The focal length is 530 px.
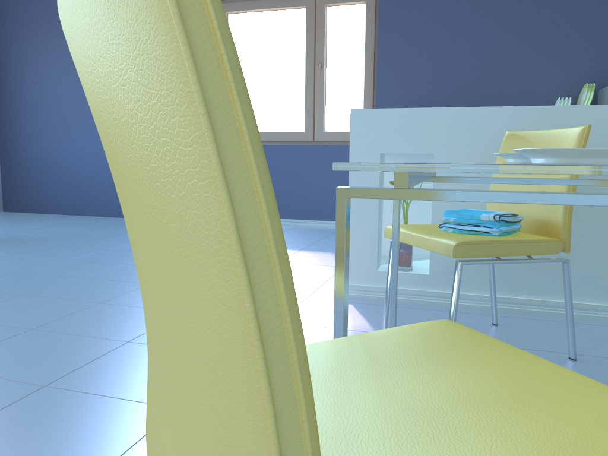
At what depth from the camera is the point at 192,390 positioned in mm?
282

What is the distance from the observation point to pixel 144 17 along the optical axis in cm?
20

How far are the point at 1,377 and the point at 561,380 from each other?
4.66 feet

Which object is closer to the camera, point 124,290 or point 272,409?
point 272,409

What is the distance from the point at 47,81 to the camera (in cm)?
523

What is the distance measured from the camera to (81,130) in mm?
5188

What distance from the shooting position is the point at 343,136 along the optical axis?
446 cm

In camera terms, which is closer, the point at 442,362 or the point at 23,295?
the point at 442,362

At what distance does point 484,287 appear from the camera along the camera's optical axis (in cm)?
210

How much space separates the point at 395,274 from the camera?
1.40 metres

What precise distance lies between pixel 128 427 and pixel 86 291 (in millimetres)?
1318

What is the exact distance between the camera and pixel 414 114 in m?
2.10

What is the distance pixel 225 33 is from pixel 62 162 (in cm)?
567

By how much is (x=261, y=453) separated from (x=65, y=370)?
144 centimetres

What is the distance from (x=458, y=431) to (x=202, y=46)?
0.37 metres

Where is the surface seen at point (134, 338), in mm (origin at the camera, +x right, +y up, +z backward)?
(-561, -364, -1742)

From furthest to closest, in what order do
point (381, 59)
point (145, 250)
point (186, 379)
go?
point (381, 59), point (145, 250), point (186, 379)

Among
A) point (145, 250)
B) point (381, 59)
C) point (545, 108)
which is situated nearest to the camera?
point (145, 250)

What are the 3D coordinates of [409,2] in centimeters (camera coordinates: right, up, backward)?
(83, 177, -413)

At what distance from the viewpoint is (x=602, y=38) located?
3.77 m

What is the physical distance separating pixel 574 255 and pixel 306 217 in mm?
2807

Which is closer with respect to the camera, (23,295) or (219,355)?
(219,355)

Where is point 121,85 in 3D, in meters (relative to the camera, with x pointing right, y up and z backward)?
(-0.08, 0.07, -0.24)
